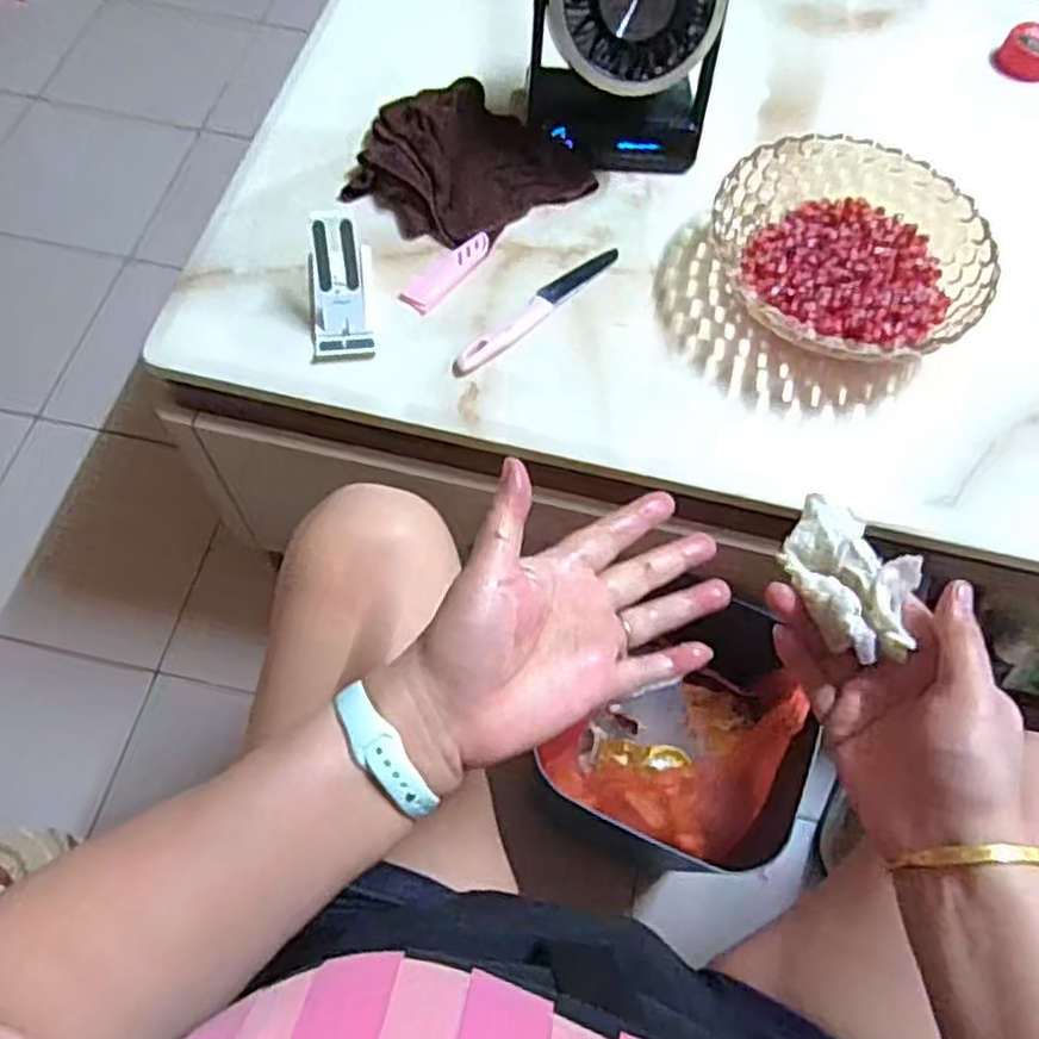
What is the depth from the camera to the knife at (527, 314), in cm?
69.8
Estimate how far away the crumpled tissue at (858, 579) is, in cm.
40.8
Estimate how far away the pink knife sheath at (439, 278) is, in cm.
71.2
